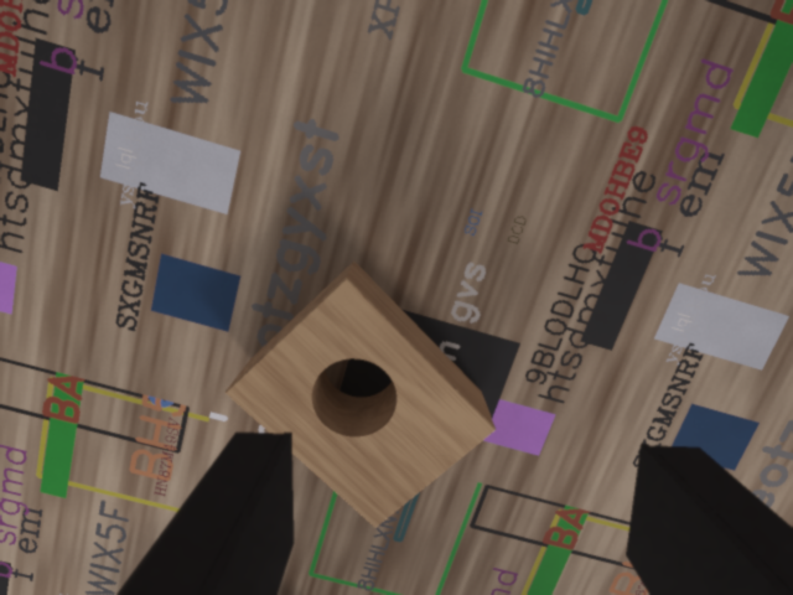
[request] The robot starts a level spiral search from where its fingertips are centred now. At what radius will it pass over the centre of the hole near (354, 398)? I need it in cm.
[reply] 3 cm
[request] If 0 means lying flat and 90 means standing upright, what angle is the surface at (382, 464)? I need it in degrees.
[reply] 0 degrees
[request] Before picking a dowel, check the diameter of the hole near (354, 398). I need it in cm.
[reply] 3 cm
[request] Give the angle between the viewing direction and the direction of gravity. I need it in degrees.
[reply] 14 degrees
